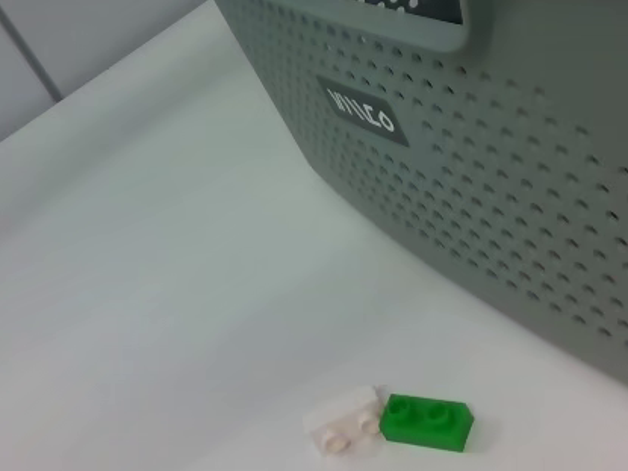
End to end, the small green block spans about 3.3 cm.
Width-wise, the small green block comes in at 1.7 cm.
